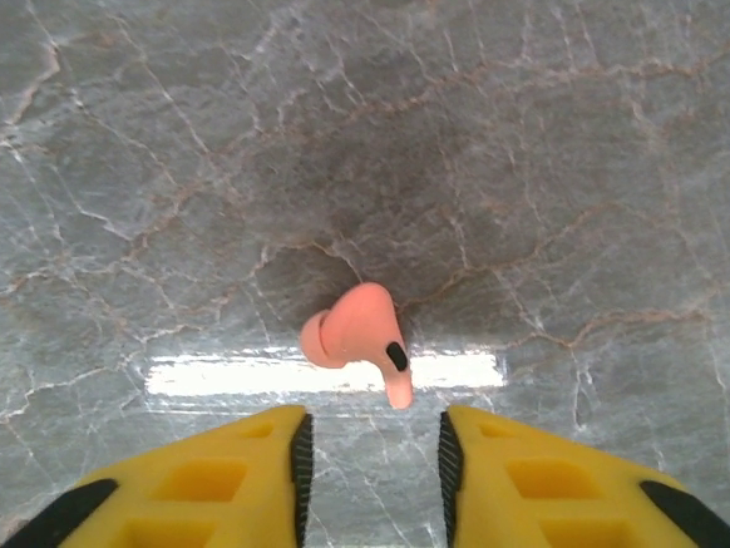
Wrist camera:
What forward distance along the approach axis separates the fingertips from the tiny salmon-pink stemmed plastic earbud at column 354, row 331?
Around 1.4 centimetres
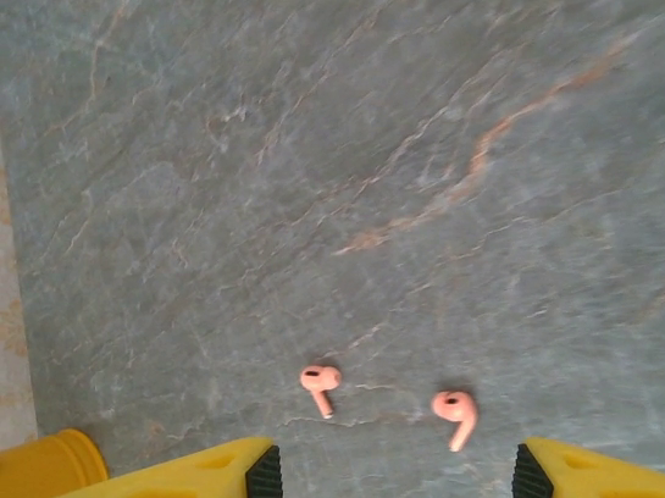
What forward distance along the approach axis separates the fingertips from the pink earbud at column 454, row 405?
Around 11.8 centimetres
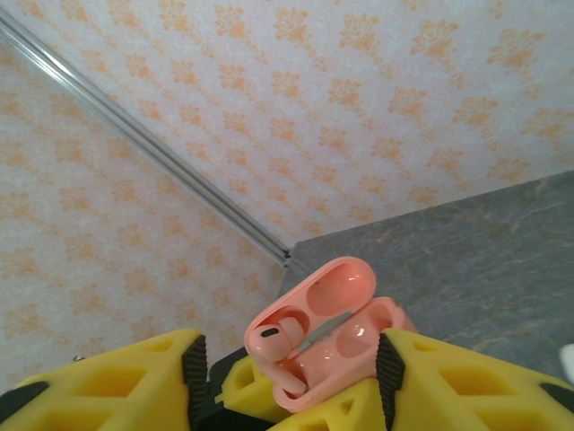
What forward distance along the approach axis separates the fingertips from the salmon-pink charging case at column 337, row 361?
Around 2.6 centimetres
